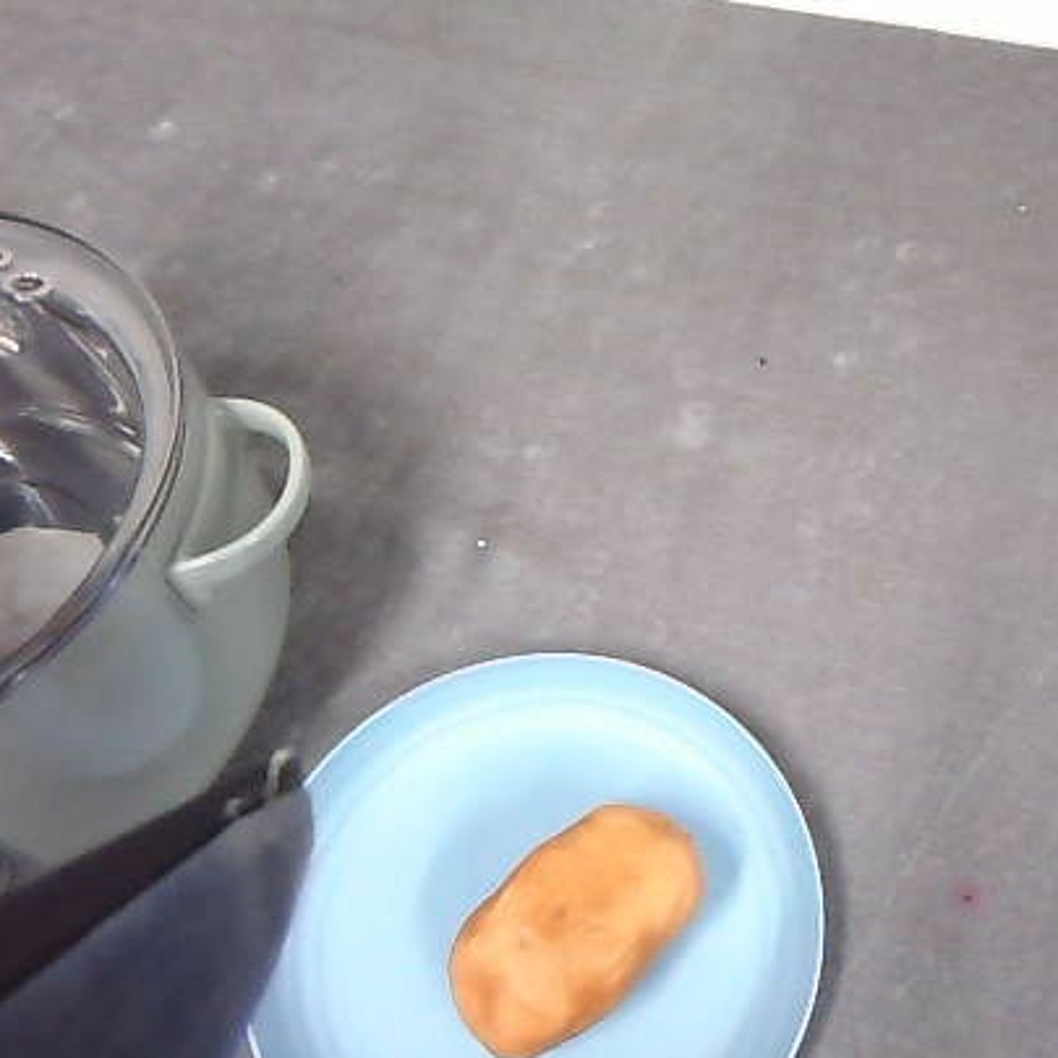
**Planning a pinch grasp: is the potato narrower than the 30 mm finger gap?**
no

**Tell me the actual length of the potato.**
about 93 mm

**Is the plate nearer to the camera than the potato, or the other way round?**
the potato

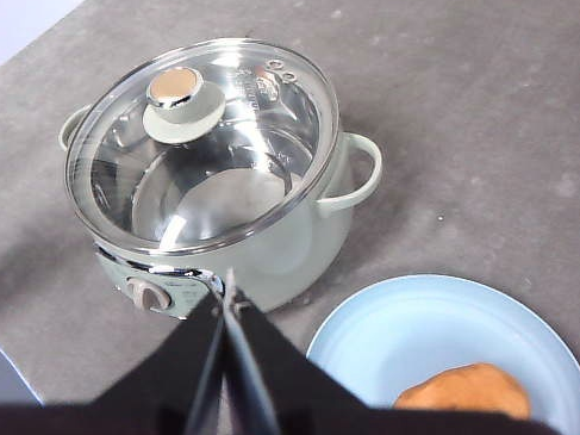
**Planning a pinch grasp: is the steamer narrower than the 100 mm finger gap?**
no

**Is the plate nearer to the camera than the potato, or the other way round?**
the potato

